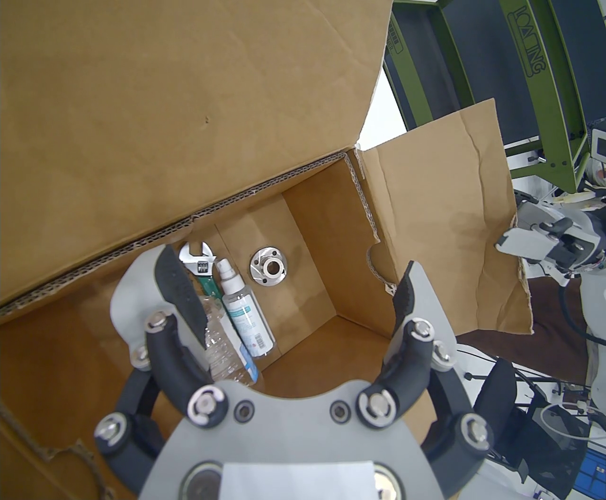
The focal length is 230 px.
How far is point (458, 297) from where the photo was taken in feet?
0.831

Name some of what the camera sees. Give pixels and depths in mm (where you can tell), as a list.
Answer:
- clear water bottle [223, 350]
- green-handled wrench [197, 264]: 274 mm
- spray bottle [242, 308]: 282 mm
- round metal flange [268, 267]: 317 mm

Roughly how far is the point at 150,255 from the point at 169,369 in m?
0.052

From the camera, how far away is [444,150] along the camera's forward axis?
20.4 centimetres

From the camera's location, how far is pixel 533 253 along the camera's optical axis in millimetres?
198

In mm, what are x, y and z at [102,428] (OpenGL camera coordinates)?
(-57, -52, -62)

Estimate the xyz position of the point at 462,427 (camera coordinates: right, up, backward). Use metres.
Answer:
(0.050, -0.051, -0.062)

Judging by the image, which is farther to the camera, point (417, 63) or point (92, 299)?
point (417, 63)

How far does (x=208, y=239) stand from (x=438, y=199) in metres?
0.263

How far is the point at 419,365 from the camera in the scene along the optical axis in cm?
7.1

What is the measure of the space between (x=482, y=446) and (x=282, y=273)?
0.275 metres

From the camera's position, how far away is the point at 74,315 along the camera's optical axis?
22.4 centimetres

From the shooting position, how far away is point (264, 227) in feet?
1.049

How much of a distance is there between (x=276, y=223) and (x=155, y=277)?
0.247 metres

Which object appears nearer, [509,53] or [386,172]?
[386,172]

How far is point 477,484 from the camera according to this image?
36.6cm

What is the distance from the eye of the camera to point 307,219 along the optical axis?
1.027ft

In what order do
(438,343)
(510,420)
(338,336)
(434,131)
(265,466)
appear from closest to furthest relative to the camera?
1. (265,466)
2. (438,343)
3. (434,131)
4. (338,336)
5. (510,420)
